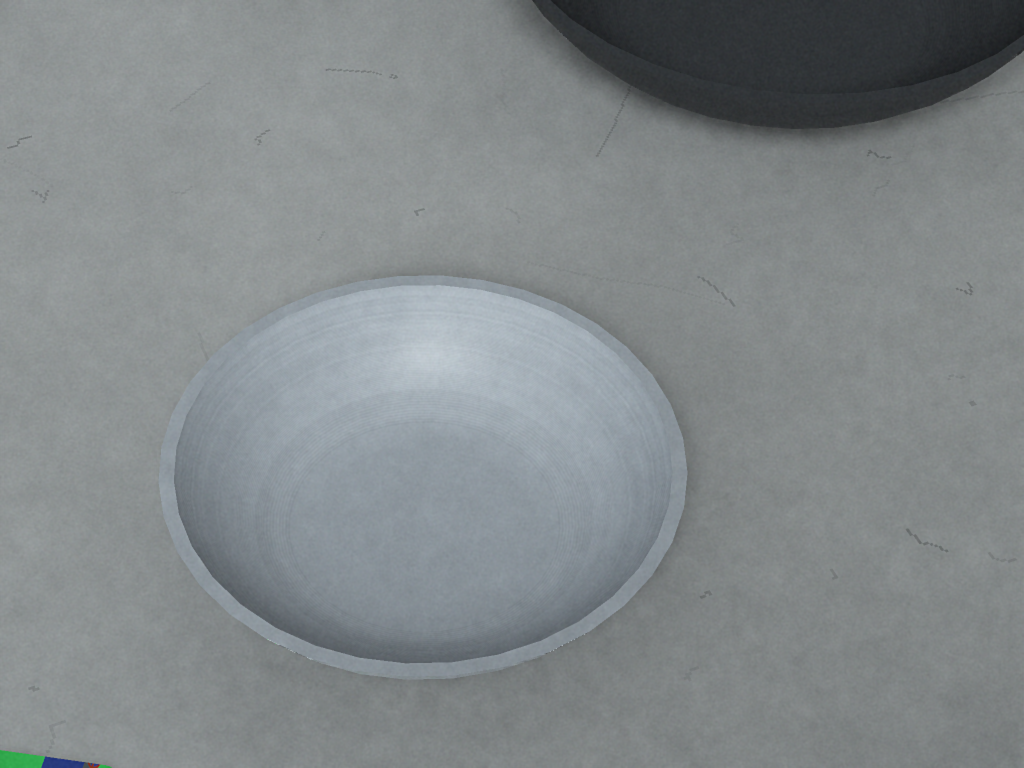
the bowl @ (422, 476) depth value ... 46.3 cm
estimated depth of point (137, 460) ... 46.9 cm
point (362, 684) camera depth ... 43.2 cm
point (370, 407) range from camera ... 47.3 cm
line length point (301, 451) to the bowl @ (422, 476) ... 2.6 cm
